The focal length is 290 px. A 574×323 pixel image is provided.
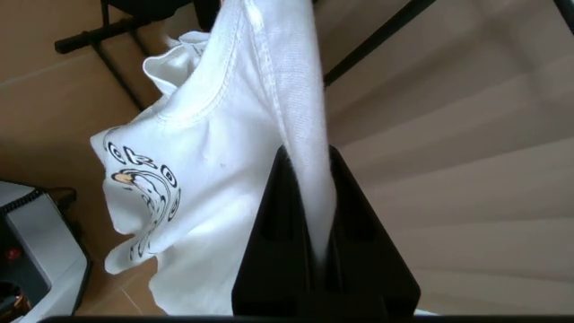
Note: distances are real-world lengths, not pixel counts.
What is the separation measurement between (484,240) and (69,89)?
4.682 ft

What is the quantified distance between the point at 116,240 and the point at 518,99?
3.973 feet

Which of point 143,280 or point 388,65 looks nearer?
point 388,65

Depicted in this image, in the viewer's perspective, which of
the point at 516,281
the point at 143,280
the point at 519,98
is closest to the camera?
the point at 519,98

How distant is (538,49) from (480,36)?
9.1 centimetres

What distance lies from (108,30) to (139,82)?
0.752 ft

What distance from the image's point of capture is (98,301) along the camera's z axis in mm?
957

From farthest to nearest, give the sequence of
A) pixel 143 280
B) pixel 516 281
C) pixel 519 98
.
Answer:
pixel 143 280
pixel 516 281
pixel 519 98

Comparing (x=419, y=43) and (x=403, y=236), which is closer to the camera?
(x=419, y=43)

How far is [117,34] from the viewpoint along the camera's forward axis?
1.157m

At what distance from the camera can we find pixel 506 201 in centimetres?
65.1

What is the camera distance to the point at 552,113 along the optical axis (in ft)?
1.649

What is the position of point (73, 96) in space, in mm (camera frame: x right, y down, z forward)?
(-778, -242, 1048)

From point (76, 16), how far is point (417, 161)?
133.9 centimetres

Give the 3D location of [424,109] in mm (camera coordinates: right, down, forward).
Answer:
(325, -125, 673)

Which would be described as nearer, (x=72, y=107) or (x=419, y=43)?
(x=419, y=43)

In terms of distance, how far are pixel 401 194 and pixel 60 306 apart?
979mm

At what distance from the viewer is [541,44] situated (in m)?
0.462

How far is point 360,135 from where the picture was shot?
0.865 m

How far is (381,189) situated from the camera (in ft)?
3.028

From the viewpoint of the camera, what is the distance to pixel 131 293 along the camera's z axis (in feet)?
3.306

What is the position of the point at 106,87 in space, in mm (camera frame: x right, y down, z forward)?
(-691, -290, 1106)

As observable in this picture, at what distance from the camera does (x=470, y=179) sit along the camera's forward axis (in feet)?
2.255
